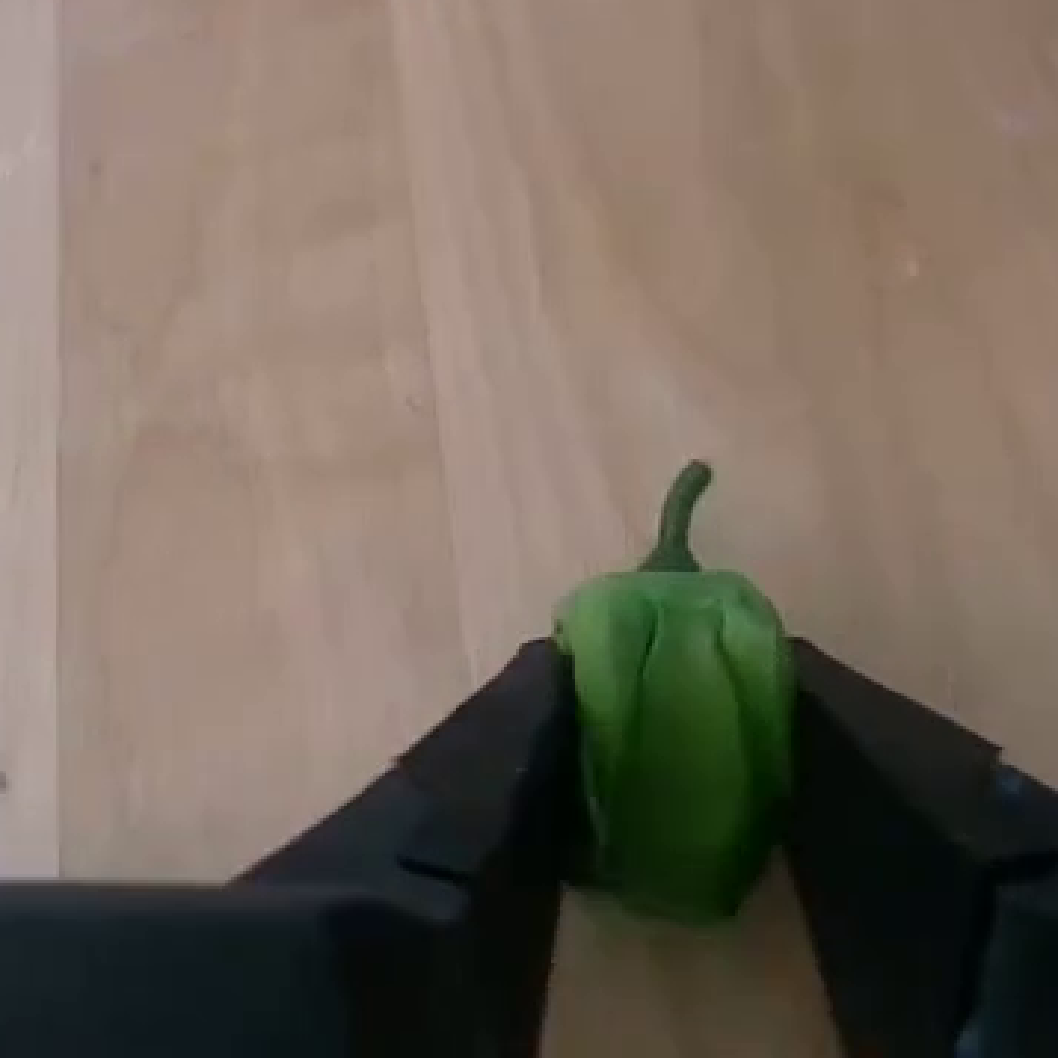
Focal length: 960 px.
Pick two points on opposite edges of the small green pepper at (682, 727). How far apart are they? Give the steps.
True size ≈ 4.5 cm
Opposite edges: (658, 524), (706, 924)
Size in the image = √((706 - 658)² + (924 - 524)²) = 403 px
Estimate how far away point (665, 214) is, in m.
0.129
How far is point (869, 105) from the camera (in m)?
0.135
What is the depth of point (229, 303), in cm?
12.5
